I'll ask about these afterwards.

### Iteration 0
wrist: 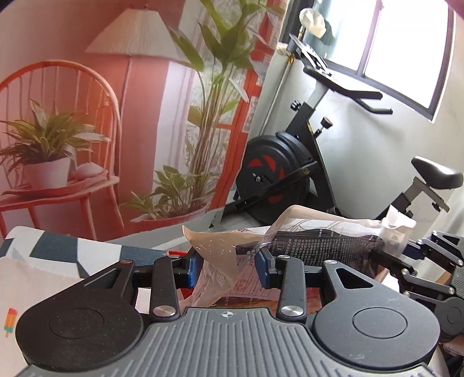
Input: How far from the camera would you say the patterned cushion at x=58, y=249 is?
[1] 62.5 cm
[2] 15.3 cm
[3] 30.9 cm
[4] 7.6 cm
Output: [3]

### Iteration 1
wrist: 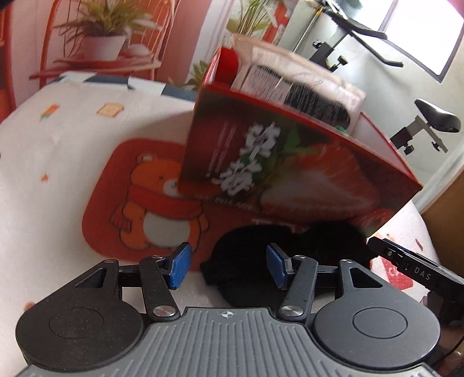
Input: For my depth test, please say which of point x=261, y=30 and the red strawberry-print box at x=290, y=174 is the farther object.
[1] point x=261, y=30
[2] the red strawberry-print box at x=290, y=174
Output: [1]
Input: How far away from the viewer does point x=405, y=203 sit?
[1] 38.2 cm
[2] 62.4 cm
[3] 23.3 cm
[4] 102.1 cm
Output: [3]
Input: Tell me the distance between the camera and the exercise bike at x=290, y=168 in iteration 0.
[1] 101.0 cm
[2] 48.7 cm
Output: [1]
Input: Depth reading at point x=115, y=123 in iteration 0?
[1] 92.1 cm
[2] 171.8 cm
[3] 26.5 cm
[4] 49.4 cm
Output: [4]
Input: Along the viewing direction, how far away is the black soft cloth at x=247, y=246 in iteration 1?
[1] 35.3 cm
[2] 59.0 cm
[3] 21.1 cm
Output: [3]
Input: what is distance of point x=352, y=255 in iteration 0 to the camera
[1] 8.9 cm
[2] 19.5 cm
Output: [2]
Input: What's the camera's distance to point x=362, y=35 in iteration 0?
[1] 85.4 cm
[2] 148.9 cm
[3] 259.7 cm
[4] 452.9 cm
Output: [1]
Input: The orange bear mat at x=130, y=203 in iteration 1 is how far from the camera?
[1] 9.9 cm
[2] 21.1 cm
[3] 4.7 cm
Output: [2]
